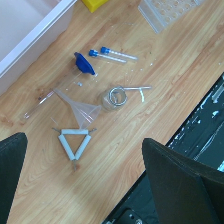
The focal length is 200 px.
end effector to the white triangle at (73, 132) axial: 15 centimeters
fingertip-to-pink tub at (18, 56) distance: 18 centimeters
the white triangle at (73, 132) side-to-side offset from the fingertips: left: 2 centimeters
